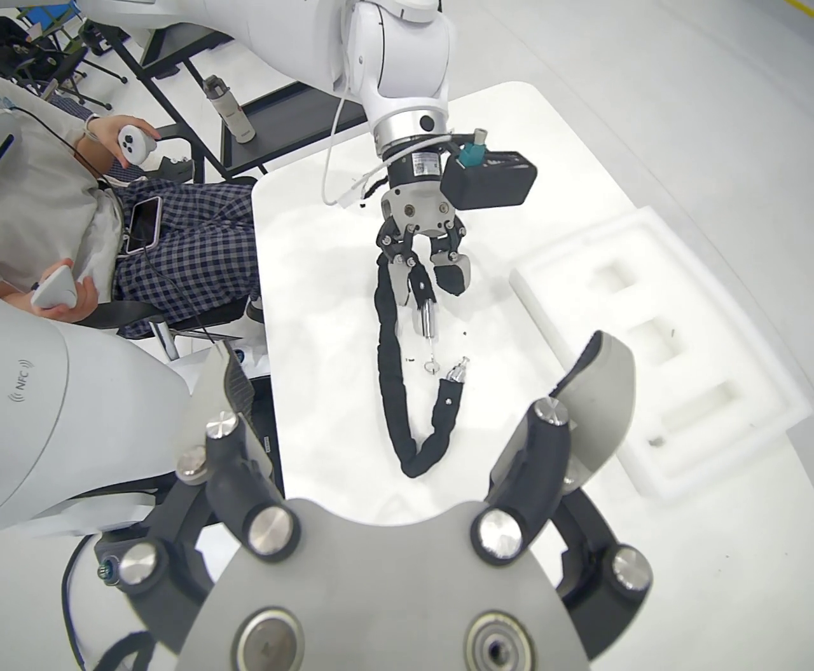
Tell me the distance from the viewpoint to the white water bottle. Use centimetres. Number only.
94.8

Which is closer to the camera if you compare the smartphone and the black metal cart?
smartphone

